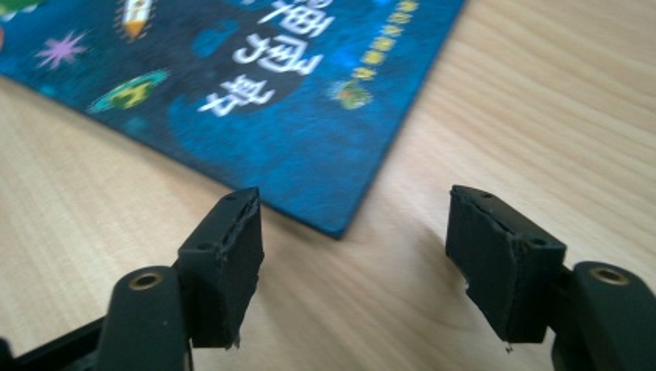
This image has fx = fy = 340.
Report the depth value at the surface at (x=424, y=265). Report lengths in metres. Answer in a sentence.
The surface at (x=424, y=265) appears at a camera distance of 0.107 m.

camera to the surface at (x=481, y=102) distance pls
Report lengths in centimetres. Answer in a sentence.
Measured from the camera, the surface at (x=481, y=102) is 13.7 cm away.

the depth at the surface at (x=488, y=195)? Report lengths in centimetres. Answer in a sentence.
From where the picture was taken, the surface at (x=488, y=195) is about 8.4 cm away.

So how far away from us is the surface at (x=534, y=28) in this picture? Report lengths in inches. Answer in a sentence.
The camera sees the surface at (x=534, y=28) at a depth of 6.2 in.

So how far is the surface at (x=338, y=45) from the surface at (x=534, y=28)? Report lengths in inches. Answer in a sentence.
Taking depth into account, the surface at (x=338, y=45) and the surface at (x=534, y=28) are 3.8 in apart.

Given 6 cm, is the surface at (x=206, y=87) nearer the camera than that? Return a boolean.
false

